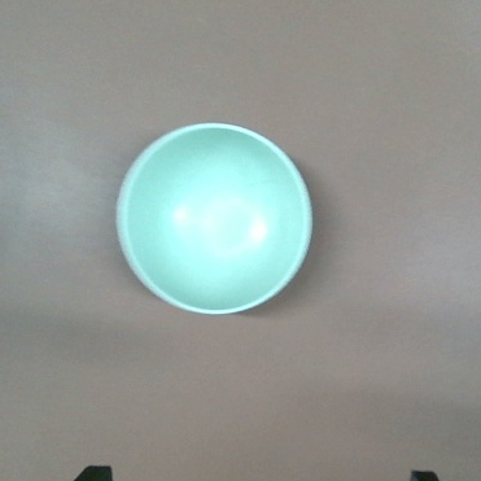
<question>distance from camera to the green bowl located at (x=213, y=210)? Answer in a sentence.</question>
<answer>The green bowl located at (x=213, y=210) lies at roughly 40.3 centimeters from the camera.</answer>
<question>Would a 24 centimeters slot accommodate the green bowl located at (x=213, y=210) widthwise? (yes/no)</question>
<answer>Yes</answer>
